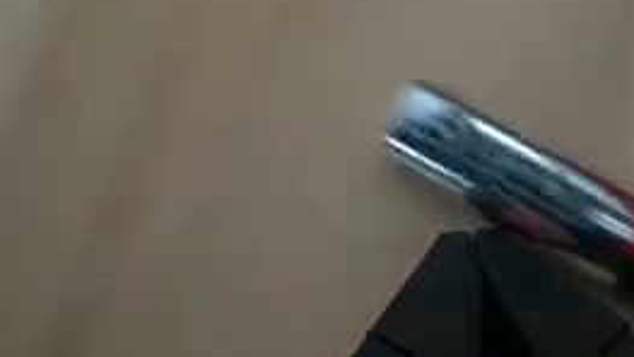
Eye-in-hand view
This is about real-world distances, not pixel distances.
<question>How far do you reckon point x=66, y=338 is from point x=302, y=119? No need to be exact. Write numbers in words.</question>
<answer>five centimetres</answer>
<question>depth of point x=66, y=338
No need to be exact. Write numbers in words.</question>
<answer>twelve centimetres</answer>
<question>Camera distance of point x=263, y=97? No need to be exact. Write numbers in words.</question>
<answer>twelve centimetres</answer>
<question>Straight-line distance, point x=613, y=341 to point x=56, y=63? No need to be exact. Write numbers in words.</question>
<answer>nine centimetres</answer>
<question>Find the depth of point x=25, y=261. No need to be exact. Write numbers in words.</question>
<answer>twelve centimetres</answer>
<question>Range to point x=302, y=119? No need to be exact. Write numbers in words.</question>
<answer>twelve centimetres</answer>
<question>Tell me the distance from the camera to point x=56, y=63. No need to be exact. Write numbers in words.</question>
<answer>thirteen centimetres</answer>
